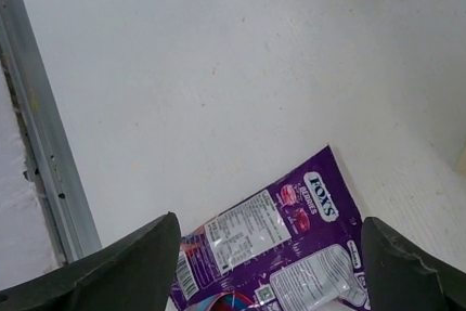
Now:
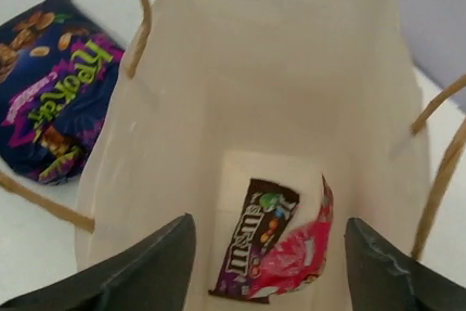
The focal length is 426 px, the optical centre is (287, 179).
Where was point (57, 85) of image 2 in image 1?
out of view
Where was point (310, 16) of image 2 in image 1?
out of view
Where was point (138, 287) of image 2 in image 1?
on the gripper
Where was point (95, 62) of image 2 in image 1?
out of view
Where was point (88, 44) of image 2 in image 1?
out of view
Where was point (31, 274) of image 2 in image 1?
[298, 42]
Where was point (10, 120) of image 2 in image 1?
out of view
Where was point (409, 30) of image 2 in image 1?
out of view
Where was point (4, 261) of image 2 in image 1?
[274, 22]
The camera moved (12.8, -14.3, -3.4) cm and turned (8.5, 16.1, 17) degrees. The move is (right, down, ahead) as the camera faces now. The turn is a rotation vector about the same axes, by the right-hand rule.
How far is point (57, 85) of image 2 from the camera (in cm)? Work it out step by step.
Same point in image 1: out of view, so can't triangulate
Depth ≈ 41.4 cm
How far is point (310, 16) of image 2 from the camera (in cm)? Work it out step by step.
Same point in image 1: out of view, so can't triangulate
Depth ≈ 23.5 cm
